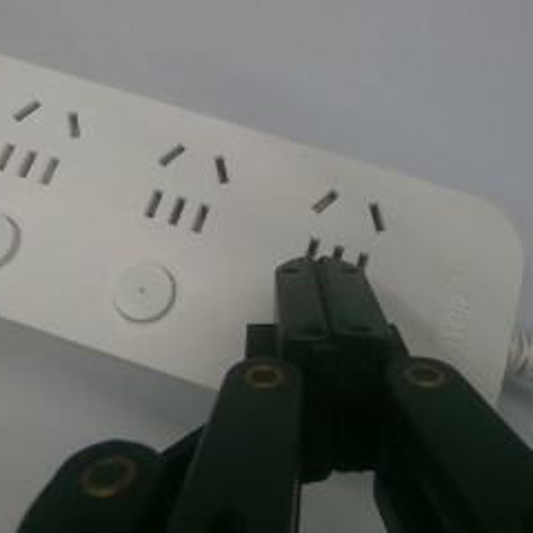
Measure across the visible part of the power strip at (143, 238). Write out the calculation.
Real size ≈ 6.5 cm
Opposite edges: (110, 352), (181, 111)
Apparent size = √((181 - 110)² + (352 - 111)²) = 251 px
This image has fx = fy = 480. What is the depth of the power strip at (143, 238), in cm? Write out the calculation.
Depth = focal length × real size / apparent size = 480 × 6.5 / 251 = 12.4 cm
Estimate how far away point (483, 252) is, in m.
0.121
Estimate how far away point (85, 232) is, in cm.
12.1
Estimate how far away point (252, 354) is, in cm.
8.3
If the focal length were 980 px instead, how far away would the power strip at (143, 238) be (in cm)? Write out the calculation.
Depth = focal length × real size / apparent size = 980 × 6.5 / 251 = 25.4 cm
